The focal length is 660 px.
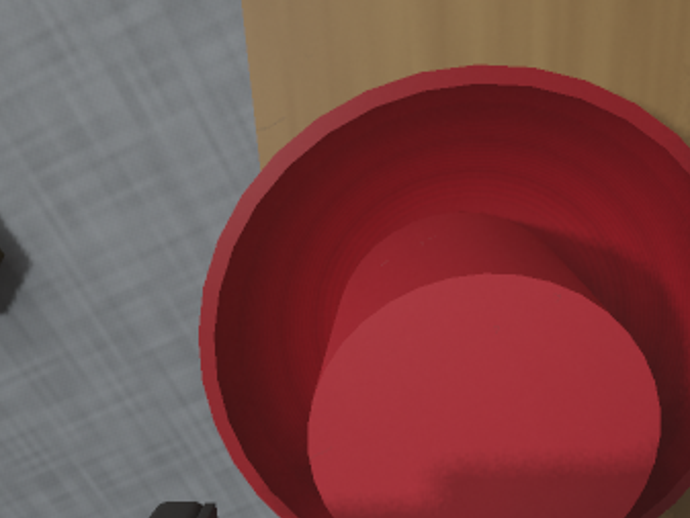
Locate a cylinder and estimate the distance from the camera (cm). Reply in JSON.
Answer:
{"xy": [478, 406], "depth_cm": 10.1}

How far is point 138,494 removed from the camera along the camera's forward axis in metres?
0.175

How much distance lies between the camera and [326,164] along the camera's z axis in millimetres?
130

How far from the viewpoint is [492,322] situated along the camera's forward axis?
0.098 m

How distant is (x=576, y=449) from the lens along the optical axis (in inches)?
4.00

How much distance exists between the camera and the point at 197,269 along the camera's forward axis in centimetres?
15.9

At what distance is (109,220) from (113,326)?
0.025m

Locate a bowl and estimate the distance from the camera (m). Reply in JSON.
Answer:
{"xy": [510, 170], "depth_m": 0.139}

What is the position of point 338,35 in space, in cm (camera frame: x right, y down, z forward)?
(0.0, -4.5, 14.4)

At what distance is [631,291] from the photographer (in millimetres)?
143

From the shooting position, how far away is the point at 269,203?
0.128m

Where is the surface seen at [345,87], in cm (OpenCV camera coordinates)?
(0.1, -3.5, 14.6)

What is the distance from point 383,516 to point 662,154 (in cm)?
8.1

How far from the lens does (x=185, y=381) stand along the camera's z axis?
166 millimetres
